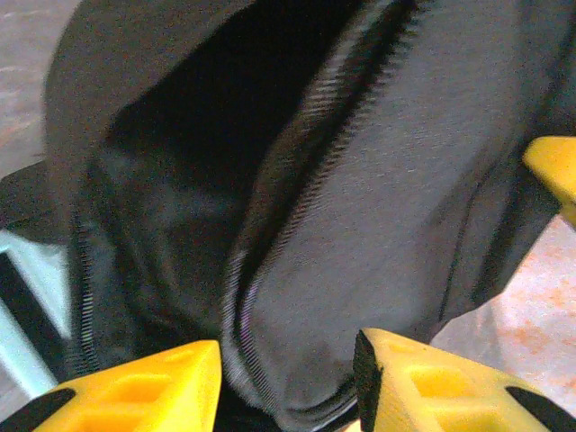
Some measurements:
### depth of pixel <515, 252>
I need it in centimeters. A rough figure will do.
22cm.

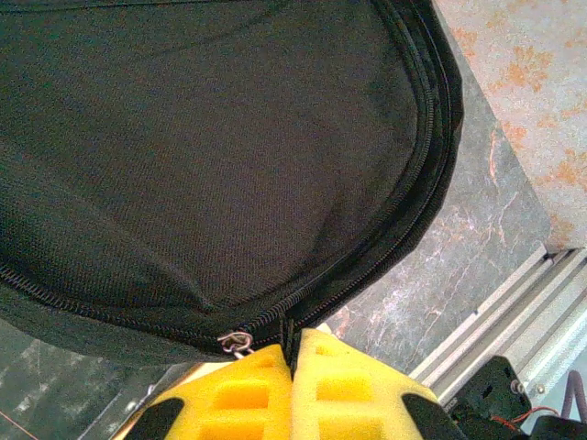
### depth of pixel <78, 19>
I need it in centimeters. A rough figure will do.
22cm.

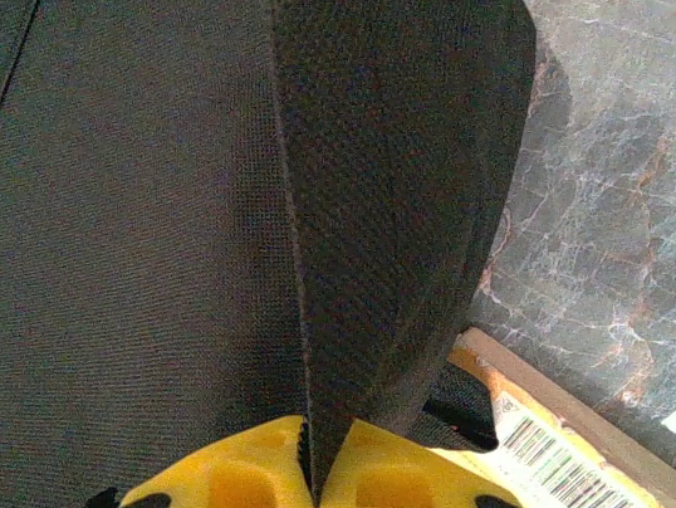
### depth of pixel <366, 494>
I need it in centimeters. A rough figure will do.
7cm.

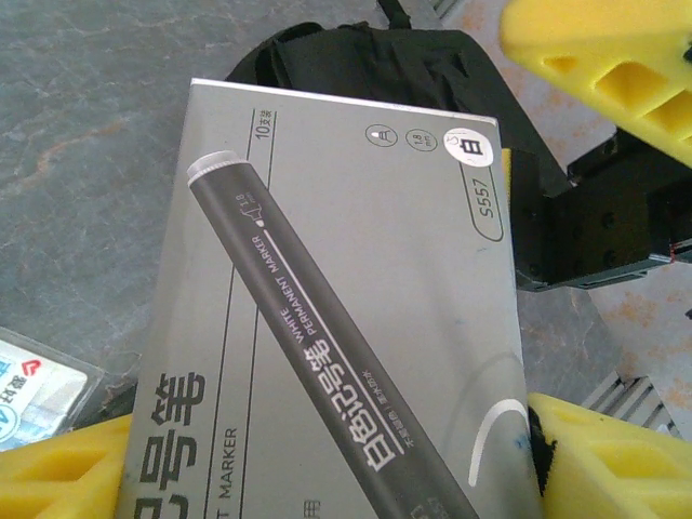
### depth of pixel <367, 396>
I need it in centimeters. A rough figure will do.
8cm.

